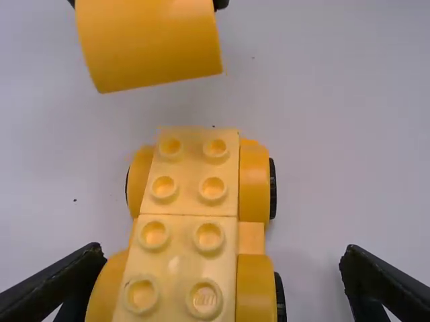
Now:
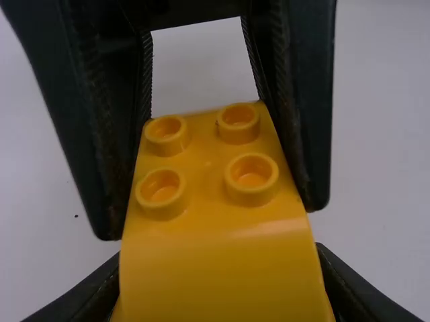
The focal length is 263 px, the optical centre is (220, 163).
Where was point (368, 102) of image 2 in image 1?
[351, 96]
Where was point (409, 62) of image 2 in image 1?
[398, 53]
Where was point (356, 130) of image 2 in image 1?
[336, 123]
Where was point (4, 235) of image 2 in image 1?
[12, 221]
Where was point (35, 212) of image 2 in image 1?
[38, 200]
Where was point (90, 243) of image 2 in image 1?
[86, 228]
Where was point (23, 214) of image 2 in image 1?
[28, 202]
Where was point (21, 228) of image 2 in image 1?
[27, 214]
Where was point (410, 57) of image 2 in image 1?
[399, 48]
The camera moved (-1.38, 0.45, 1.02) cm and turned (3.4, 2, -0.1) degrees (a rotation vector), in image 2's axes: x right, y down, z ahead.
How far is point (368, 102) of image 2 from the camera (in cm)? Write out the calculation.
Match in image 1: (351, 96)
Lens distortion: small
Corrected for the turn = (351, 96) rotated by (-3.4, -2, 0.1) degrees = (338, 114)
Disparity in x = 338 - 368 = -30 px
Pixels from centre = 338 - 220 = 118 px
Depth = (focal length · move right - pixels from centre · move ahead) / disparity = (263 · (-1.38) - 118 · 1.02) / (-30) = (-362.94 - 120.36) / (-30) = -483.3 / (-30) = 16.1 cm
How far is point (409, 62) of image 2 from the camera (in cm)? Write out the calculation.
Match in image 1: (398, 53)
Lens distortion: small
Corrected for the turn = (398, 53) rotated by (-3.4, -2, 0.1) degrees = (381, 73)
Disparity in x = 381 - 409 = -28 px
Pixels from centre = 381 - 220 = 161 px
Depth = (focal length · move right - pixels from centre · move ahead) / disparity = (263 · (-1.38) - 161 · 1.02) / (-28) = (-362.94 - 164.22) / (-28) = -527.16 / (-28) = 18.8 cm
